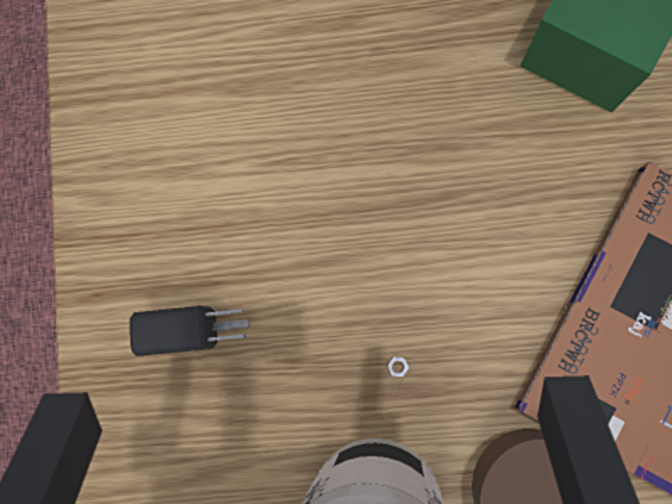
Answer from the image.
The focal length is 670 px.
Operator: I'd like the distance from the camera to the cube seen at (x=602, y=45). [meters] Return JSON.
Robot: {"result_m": 0.303}
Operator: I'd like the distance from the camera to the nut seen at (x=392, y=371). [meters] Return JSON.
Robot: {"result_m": 0.345}
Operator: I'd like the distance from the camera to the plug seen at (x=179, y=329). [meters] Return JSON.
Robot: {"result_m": 0.334}
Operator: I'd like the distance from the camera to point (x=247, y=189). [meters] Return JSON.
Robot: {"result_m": 0.368}
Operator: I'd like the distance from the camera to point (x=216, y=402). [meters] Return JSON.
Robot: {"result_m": 0.356}
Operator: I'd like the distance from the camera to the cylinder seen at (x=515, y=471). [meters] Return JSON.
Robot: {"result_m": 0.307}
